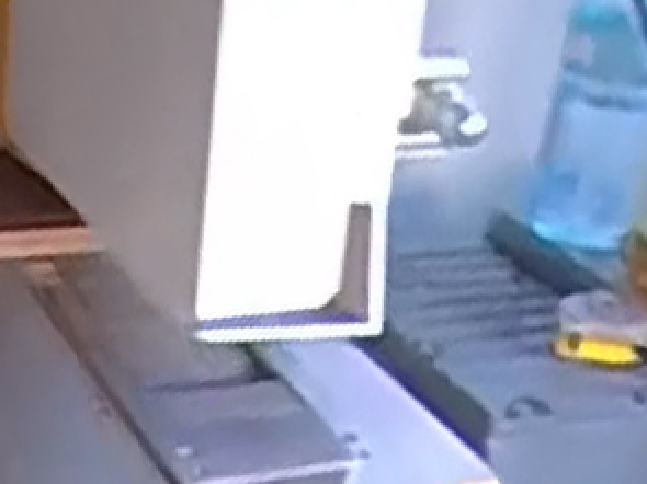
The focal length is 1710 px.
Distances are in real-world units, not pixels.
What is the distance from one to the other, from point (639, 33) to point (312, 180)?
1.115 ft

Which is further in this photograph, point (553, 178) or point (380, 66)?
point (553, 178)

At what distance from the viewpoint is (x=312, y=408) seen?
100.4 centimetres

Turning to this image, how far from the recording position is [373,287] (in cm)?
99.2

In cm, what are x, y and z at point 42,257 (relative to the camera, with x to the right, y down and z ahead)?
(-18.7, 1.0, 113.0)

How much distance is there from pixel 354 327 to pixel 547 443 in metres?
0.140

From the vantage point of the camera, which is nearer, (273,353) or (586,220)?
(273,353)

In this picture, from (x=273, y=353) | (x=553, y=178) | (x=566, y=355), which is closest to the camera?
(x=273, y=353)

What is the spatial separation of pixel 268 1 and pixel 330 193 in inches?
4.86

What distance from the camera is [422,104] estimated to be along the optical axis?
3.213ft

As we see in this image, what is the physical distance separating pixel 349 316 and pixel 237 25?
211mm

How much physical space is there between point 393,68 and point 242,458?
0.796ft

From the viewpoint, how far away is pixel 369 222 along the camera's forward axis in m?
0.970

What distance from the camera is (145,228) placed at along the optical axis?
108.0 cm

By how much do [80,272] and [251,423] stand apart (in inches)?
8.35

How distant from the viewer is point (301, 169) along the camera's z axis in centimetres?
92.4

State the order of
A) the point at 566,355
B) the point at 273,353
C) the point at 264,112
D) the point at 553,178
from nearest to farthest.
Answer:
the point at 264,112 → the point at 273,353 → the point at 566,355 → the point at 553,178

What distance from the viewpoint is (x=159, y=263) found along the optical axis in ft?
3.657

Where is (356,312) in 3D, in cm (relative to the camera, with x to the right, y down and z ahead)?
(1.9, 4.1, 99.2)

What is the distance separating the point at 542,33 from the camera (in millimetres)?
1308

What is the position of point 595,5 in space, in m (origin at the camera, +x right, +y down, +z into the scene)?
(0.186, -0.162, 1.205)

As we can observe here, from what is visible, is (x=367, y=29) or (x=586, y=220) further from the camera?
(x=586, y=220)

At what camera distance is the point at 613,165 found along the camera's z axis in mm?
1226
